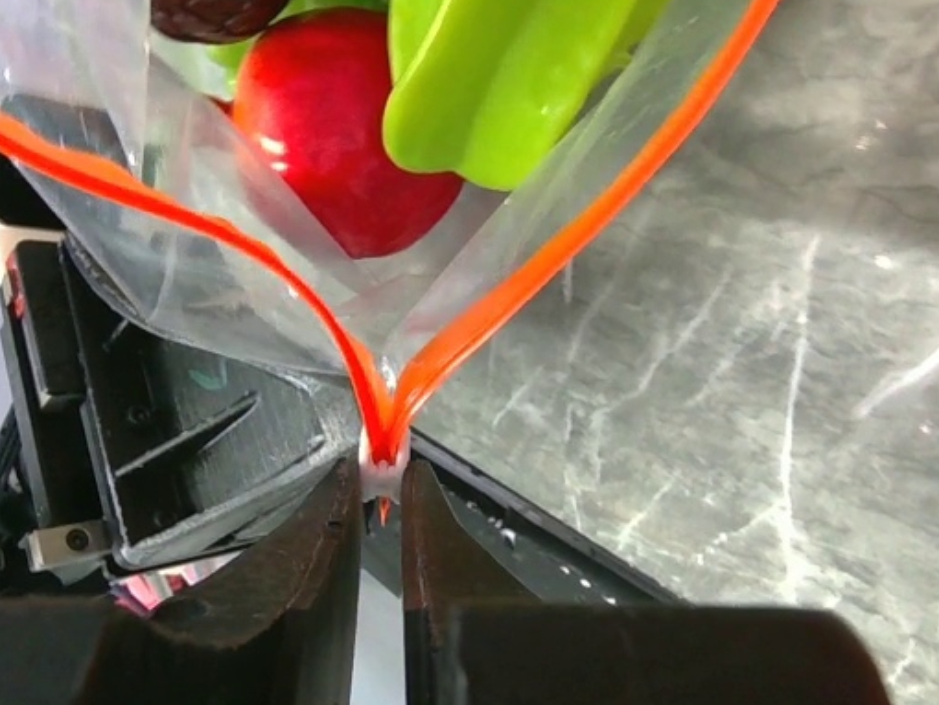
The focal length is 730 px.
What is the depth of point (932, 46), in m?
0.144
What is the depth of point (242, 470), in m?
0.176
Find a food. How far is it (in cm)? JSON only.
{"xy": [313, 76], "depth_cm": 17.8}
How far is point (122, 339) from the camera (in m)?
0.204
